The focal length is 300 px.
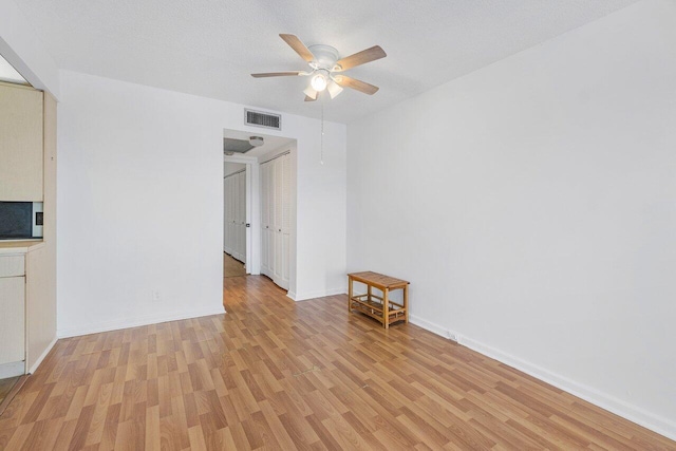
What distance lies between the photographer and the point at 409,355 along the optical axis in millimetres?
2715

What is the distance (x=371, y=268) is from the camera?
420 centimetres

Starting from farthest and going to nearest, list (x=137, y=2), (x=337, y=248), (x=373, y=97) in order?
(x=337, y=248)
(x=373, y=97)
(x=137, y=2)

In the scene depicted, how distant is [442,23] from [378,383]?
2674 mm

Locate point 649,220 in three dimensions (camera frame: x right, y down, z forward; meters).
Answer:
(1.93, -0.03, 1.86)

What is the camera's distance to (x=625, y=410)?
6.31ft

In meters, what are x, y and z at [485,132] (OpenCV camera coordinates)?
(1.36, -0.86, 2.76)

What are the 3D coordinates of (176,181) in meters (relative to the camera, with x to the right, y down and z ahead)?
(-1.86, -0.51, 3.46)

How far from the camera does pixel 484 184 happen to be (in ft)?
9.10

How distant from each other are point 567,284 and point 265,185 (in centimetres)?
479

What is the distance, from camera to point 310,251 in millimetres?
4445

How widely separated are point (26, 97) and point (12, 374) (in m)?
2.21

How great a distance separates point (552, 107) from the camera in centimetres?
229

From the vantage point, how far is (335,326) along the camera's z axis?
336 cm

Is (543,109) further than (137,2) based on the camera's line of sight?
Yes

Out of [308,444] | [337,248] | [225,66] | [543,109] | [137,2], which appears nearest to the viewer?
[308,444]

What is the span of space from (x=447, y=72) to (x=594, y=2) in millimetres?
1127

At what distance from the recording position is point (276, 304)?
412 cm

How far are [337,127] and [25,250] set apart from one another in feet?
12.2

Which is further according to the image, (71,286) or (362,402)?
(71,286)

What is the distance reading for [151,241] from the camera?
3.35 m

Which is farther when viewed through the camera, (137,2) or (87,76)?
(87,76)

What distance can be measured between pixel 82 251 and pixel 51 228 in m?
0.36
